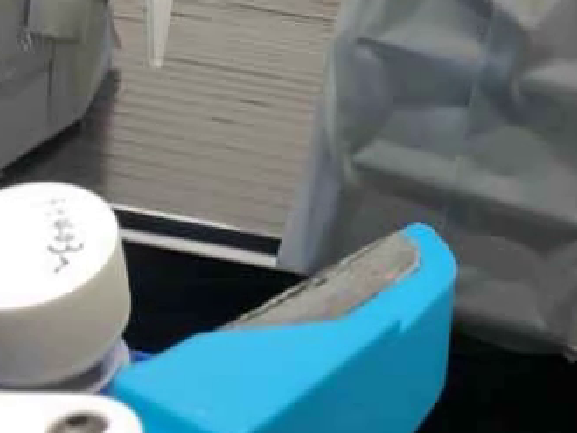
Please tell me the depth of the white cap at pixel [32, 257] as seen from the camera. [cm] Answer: 17 centimetres
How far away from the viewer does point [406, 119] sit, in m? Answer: 0.21 metres
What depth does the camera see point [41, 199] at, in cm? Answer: 18 centimetres
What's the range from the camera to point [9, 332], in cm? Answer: 16 centimetres
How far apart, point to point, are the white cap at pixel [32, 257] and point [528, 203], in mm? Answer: 128 millimetres
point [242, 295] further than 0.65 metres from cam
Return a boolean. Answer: False
